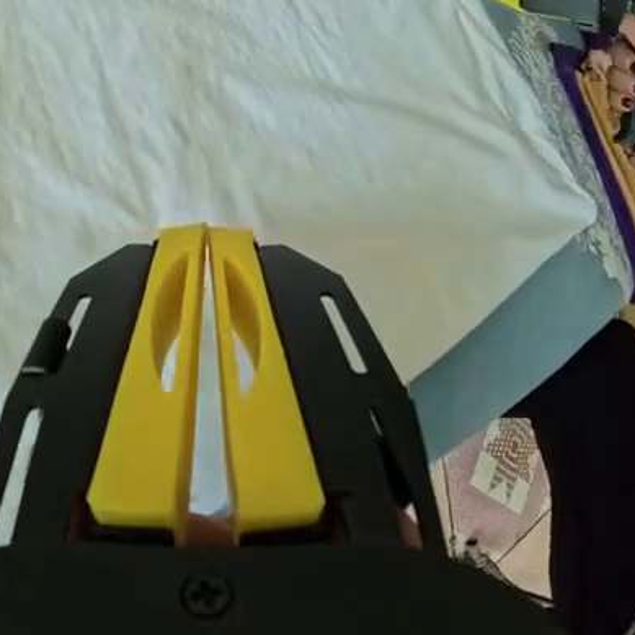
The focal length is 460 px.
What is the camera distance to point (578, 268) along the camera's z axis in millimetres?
552

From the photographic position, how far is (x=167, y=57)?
0.257 meters

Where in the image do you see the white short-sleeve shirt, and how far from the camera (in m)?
(150, 54), 0.250 m

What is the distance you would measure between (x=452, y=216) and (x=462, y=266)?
4.4 cm

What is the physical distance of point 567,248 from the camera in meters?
0.541

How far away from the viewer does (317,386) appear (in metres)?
0.084

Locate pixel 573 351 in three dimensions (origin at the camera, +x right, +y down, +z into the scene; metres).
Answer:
(0.319, 0.049, 0.539)

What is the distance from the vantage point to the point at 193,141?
10.26 inches

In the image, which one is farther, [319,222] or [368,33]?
[368,33]

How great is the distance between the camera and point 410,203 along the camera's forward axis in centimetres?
36.2

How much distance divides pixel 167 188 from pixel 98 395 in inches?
7.91

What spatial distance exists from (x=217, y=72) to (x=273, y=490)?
28.9 centimetres

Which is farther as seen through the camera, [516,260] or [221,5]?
[516,260]

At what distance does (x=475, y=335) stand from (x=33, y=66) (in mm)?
404

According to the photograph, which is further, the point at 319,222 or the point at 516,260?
the point at 516,260

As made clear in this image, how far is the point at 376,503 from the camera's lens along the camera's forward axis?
0.230 feet

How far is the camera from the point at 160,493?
0.211 feet

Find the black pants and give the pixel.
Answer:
(624,462)

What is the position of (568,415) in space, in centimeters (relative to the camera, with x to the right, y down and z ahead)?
(33.7, 13.5, 57.7)
